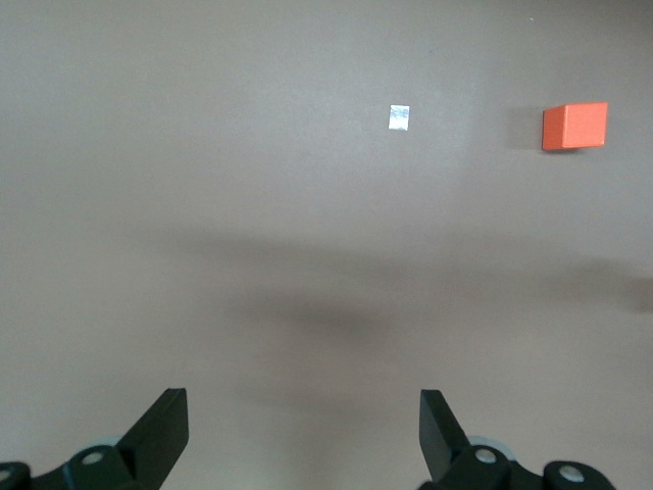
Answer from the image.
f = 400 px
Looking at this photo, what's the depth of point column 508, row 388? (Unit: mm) 573
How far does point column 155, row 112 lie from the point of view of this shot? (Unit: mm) 502
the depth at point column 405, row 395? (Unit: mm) 576
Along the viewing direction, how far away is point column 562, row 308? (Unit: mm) 549
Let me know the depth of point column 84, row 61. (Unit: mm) 491
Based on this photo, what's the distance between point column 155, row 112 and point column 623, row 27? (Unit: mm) 589
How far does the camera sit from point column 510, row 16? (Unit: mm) 477
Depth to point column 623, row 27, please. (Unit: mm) 479
